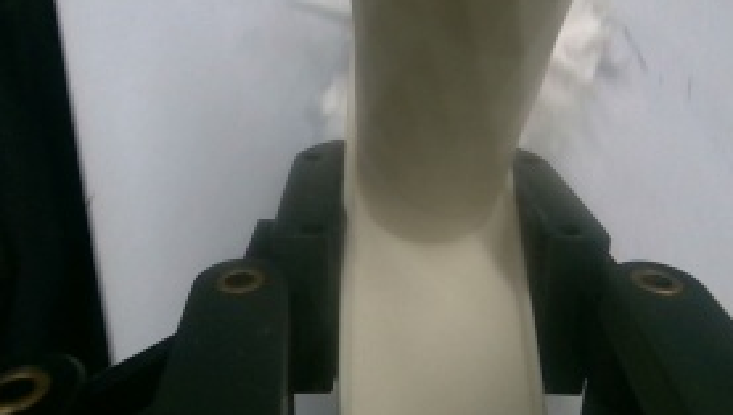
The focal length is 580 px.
Operator: What's the camera depth reading for the hand brush handle at x=437, y=294? No need to be exact.
Robot: 8 centimetres
Operator: For this image, determine the depth of the spot at x=612, y=154. No need to be exact.
Robot: 20 centimetres
Operator: Not the pixel distance, the real one: how far is the spot at x=594, y=183 from the spot at x=340, y=244? No need to be exact.
Robot: 14 centimetres
Operator: the spot at x=594, y=183 vs the spot at x=340, y=244, which is further away
Robot: The spot at x=594, y=183
Operator: Which has the larger depth value, the spot at x=549, y=313 or the spot at x=723, y=136?
Robot: The spot at x=723, y=136
Operator: What depth does the camera see the spot at x=557, y=244 at? No need to be exact.
Robot: 8 centimetres
Operator: Based on this photo, what's the distance between the spot at x=289, y=33 and the hand brush handle at x=437, y=294? No need to be exact.
Robot: 15 centimetres
Operator: 29 centimetres — is the spot at x=289, y=33 closer than that to the camera?
Robot: Yes
